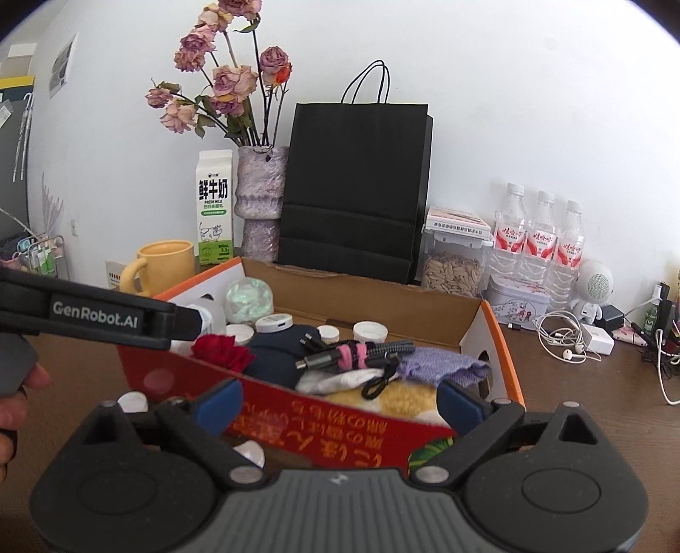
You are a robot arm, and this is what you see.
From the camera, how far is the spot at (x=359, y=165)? approximately 500 millimeters
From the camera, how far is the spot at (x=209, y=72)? approximately 617 millimeters
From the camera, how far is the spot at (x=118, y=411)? approximately 71 millimeters
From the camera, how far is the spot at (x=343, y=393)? approximately 209 millimeters
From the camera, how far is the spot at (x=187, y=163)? approximately 760 millimeters
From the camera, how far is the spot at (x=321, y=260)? approximately 581 millimeters
